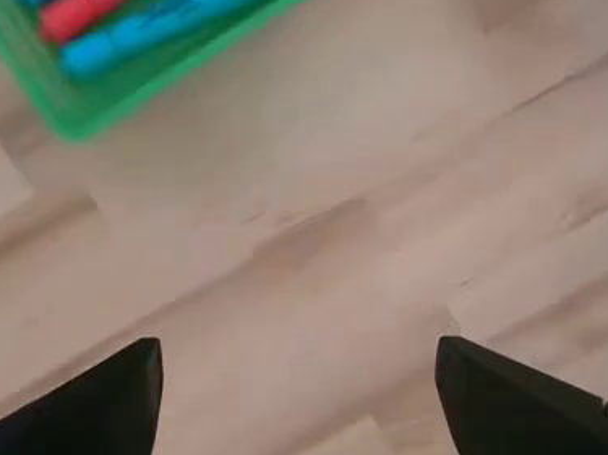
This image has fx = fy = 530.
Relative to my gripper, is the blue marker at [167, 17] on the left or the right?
left
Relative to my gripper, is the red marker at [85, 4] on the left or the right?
left
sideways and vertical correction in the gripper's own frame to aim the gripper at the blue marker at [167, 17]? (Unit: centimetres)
left: 5.5 centimeters; up: 8.7 centimeters
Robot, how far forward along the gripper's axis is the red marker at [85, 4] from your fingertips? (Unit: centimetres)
about 18.5 centimeters
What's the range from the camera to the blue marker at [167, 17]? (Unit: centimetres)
about 26.0 centimeters
